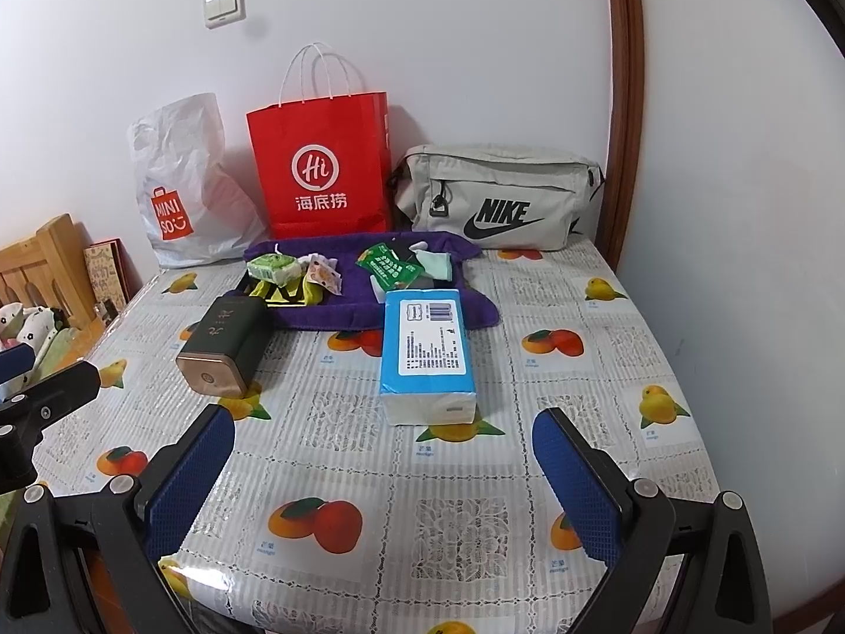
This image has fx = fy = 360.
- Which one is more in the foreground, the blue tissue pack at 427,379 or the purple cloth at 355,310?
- The blue tissue pack
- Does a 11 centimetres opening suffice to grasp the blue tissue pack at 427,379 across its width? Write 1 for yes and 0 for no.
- 1
